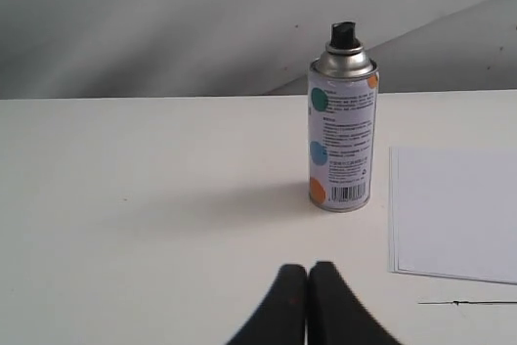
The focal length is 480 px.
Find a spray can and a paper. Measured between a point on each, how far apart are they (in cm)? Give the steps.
Spray can: at (343, 137), depth: about 40.9 cm
Paper: at (505, 219), depth: about 44.2 cm
Gap across the image: about 16.7 cm
Depth gap = 44.2 - 40.9 = 3.3 cm
Distance = sqrt(gap across the image^2 + depth gap^2) = sqrt(16.7^2 + 3.3^2) = 17.0 cm
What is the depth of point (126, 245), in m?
0.420
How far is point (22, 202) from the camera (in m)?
0.478
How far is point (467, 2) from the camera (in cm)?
72.3
